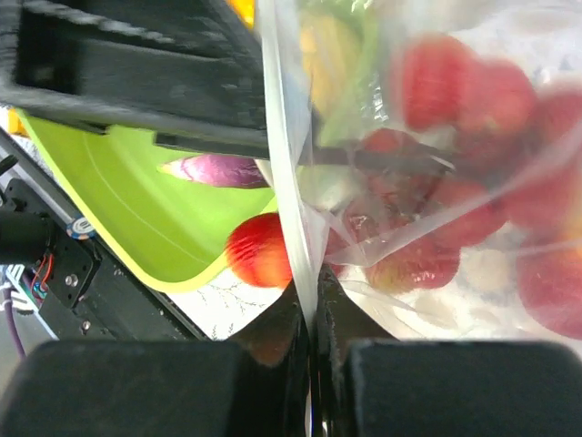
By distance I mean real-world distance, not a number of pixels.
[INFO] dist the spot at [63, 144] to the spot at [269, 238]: 32.6 cm.
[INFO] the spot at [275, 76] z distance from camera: 11.3 cm.
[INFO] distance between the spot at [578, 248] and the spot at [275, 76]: 26.0 cm.
